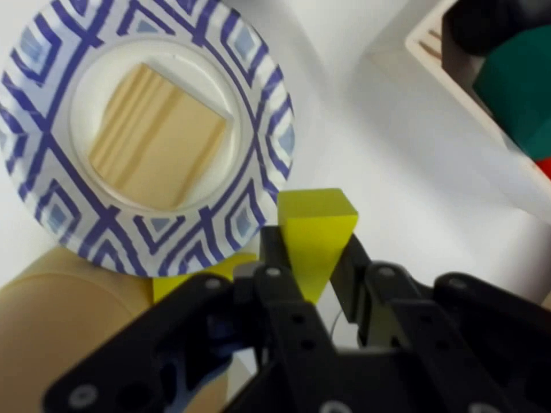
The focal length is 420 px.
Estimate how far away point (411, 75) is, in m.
0.196
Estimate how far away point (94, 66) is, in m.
0.230
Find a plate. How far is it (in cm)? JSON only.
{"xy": [146, 242], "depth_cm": 23.4}
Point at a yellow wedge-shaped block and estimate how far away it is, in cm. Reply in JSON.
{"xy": [317, 213], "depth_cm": 14.9}
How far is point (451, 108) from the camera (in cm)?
19.4
